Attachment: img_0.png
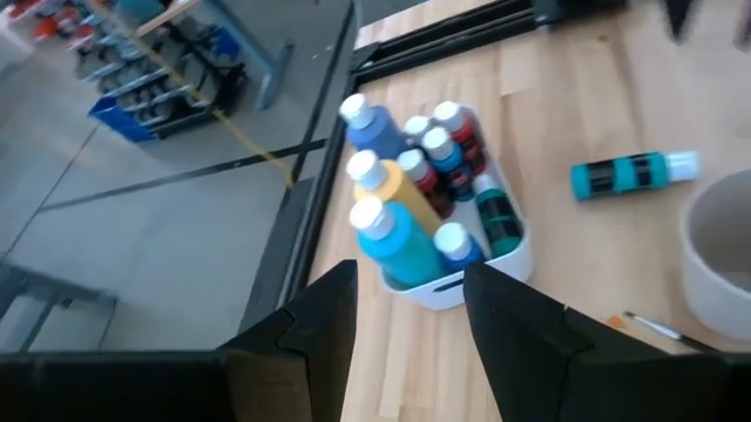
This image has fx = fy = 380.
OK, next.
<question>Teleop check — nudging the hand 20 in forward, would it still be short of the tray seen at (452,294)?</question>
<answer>No.</answer>
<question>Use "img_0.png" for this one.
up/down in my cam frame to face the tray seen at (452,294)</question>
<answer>down</answer>
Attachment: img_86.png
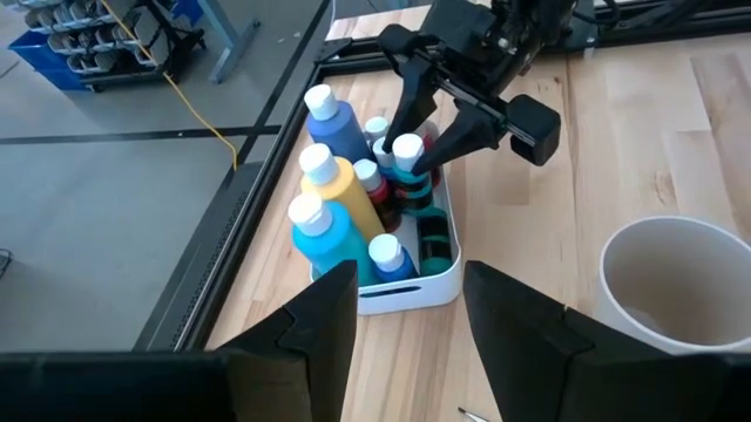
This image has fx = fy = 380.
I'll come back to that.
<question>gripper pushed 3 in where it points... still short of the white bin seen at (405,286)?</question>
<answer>Yes.</answer>
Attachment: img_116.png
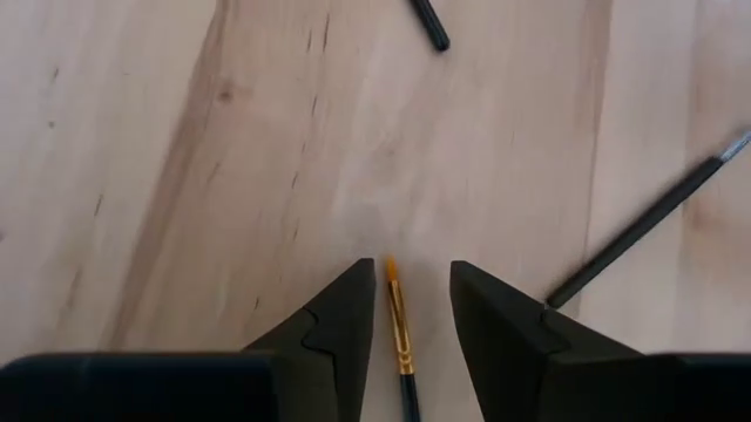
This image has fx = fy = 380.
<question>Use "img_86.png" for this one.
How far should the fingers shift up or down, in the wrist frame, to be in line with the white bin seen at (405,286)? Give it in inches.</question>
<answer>down 4.5</answer>
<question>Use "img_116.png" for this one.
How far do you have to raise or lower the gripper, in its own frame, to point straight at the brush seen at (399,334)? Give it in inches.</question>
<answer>down 0.3</answer>
